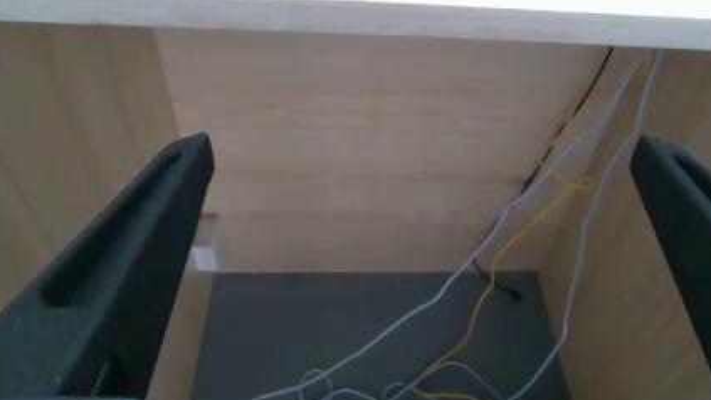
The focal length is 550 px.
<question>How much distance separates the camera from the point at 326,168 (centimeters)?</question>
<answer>93.7</answer>
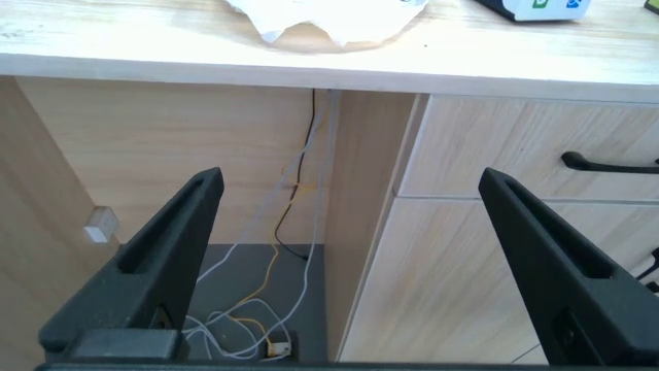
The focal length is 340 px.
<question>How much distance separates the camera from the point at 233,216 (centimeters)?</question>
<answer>107.5</answer>
